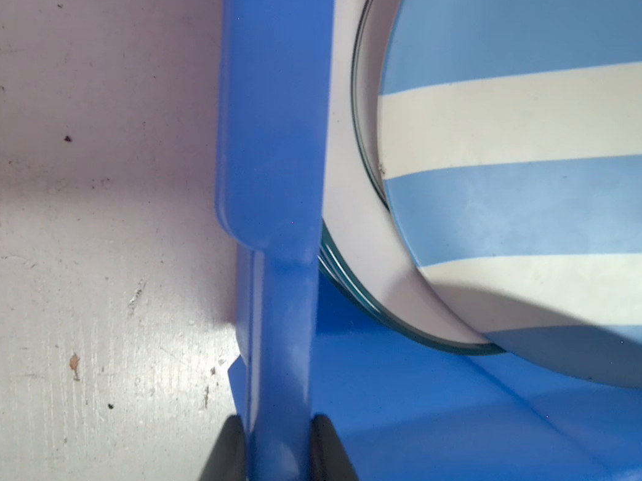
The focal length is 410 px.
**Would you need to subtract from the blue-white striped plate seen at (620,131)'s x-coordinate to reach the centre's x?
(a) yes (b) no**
(a)

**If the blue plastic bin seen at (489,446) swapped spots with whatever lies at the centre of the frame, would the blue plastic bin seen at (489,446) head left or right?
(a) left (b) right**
(a)

